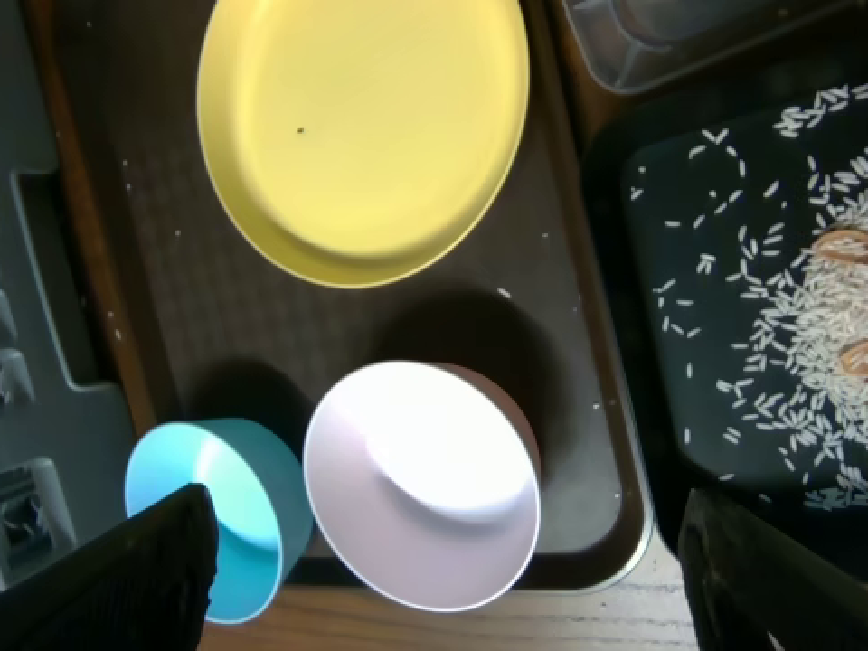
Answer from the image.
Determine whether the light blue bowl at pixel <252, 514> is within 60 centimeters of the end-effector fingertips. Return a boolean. true
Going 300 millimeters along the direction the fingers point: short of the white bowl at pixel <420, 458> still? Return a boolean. false
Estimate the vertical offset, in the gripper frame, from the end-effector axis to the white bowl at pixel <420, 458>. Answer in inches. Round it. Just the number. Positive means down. 5
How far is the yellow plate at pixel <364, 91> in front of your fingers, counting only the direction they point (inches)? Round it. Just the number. 10
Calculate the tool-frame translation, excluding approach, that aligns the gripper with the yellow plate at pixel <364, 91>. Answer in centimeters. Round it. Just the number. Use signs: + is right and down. -4, -5
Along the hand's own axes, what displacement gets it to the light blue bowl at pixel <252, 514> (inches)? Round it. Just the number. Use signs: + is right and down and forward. -5, 8, 9
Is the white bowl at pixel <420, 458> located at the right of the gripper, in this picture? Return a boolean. false
